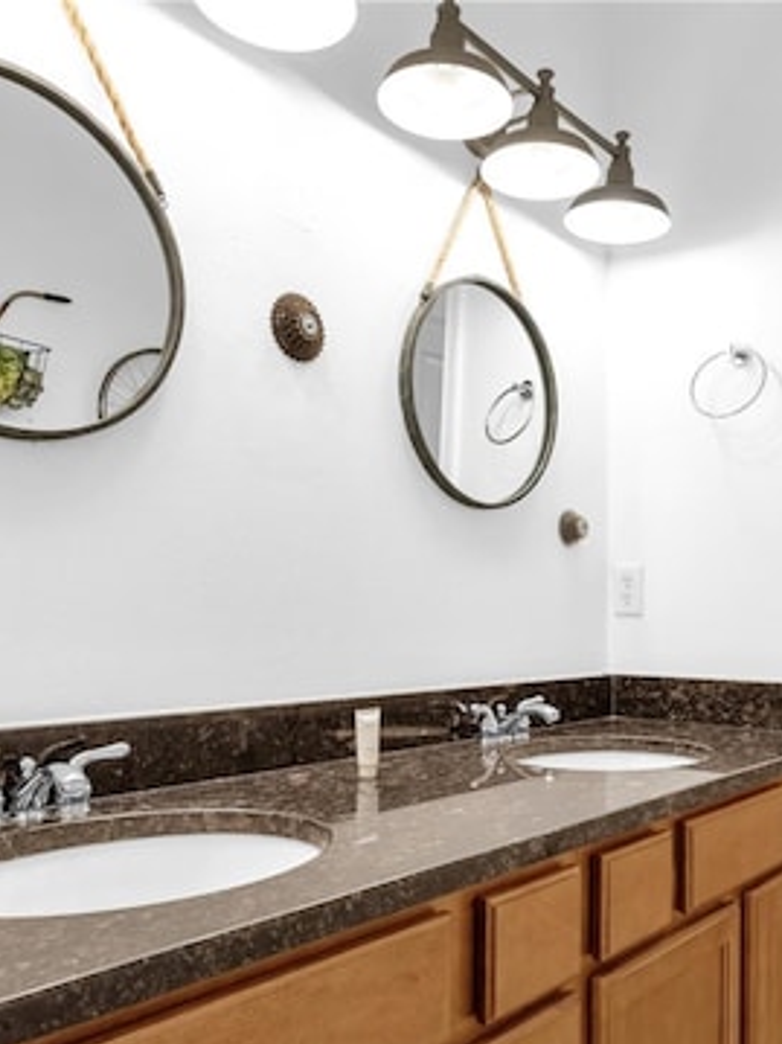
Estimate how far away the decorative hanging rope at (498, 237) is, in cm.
192.2
